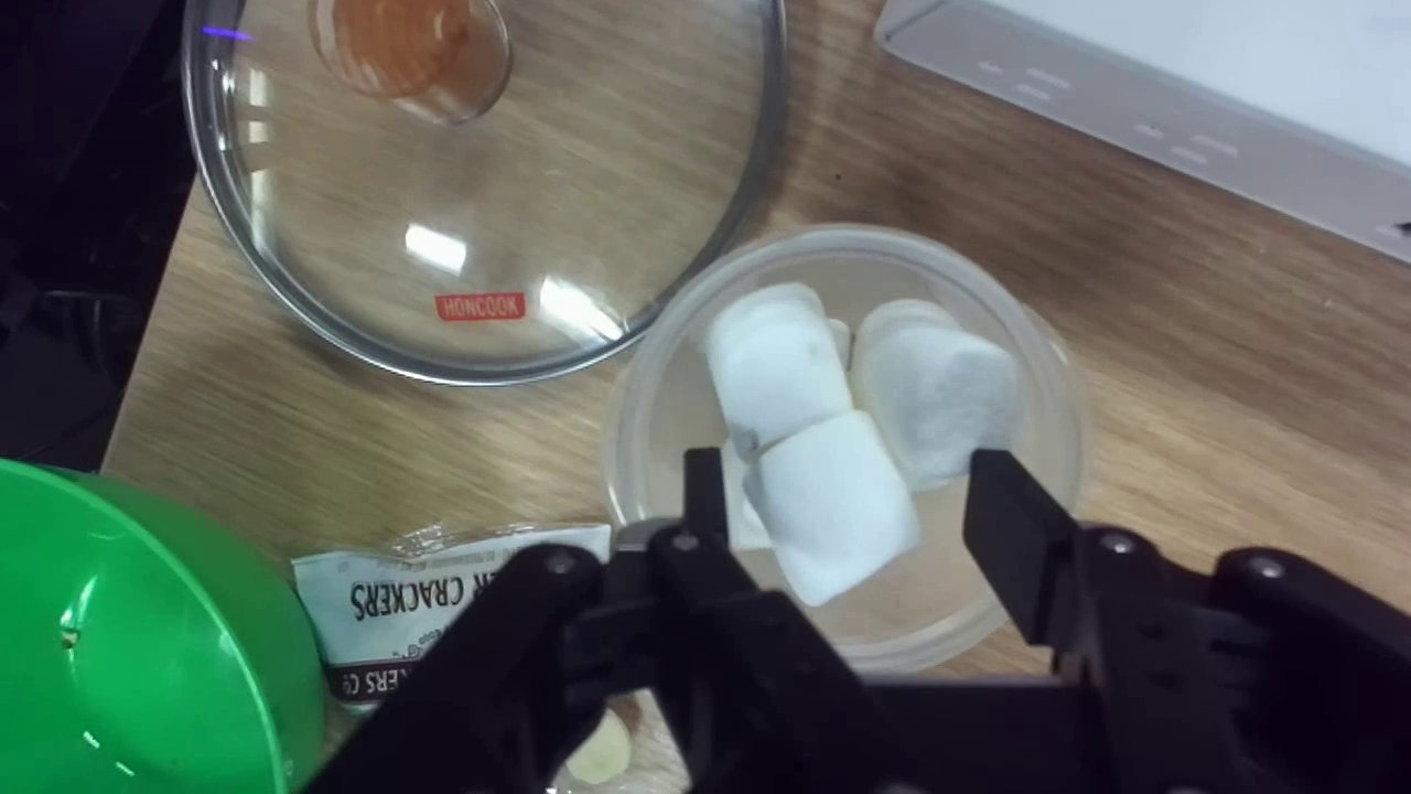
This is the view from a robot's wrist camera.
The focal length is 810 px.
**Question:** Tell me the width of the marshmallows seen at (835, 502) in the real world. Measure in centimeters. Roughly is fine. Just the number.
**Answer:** 3

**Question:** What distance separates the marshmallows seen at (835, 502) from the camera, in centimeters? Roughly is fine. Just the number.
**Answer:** 15

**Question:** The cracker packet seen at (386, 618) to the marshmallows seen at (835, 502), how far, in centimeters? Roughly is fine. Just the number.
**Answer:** 15

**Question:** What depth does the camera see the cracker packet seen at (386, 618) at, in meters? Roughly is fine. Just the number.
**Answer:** 0.24

